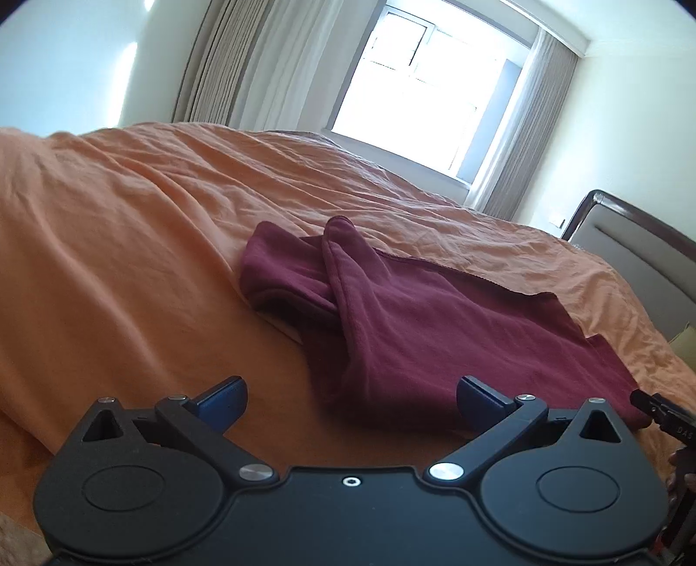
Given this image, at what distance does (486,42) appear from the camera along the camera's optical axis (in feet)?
8.01

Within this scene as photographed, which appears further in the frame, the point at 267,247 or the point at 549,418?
the point at 267,247

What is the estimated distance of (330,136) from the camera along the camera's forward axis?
8.631 feet

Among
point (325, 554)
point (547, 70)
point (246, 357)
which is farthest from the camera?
point (547, 70)

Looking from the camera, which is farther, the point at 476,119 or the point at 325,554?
the point at 476,119

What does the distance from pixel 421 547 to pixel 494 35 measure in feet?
12.25

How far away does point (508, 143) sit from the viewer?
249.0 cm

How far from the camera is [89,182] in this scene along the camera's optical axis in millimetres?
212

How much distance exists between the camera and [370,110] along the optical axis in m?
3.02

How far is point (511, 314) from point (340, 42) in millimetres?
2844

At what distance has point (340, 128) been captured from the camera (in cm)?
282.6

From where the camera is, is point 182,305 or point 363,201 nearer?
point 182,305

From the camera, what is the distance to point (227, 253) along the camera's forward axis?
10.16 inches

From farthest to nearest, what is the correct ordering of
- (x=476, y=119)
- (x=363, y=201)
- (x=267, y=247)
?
(x=476, y=119) > (x=363, y=201) > (x=267, y=247)

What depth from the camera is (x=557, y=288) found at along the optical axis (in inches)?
26.20

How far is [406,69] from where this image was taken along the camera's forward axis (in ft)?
9.35

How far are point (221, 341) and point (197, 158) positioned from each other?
1.309ft

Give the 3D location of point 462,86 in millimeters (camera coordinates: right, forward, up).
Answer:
(1224, 2932, 2379)

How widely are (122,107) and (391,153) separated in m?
2.29

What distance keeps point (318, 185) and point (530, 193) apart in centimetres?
279.4

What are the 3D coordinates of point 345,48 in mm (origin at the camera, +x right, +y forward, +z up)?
(-65, 2185, 2150)

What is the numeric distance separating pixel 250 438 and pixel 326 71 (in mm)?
2949

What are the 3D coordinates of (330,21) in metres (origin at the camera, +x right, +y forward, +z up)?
(-0.187, 1.970, 2.313)
